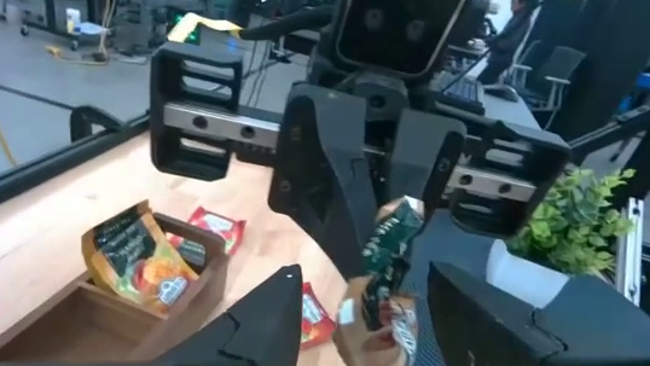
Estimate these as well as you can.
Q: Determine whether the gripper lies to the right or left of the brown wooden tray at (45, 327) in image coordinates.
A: right
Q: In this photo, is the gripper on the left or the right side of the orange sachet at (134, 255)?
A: right
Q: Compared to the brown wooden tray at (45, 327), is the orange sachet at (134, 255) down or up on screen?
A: up
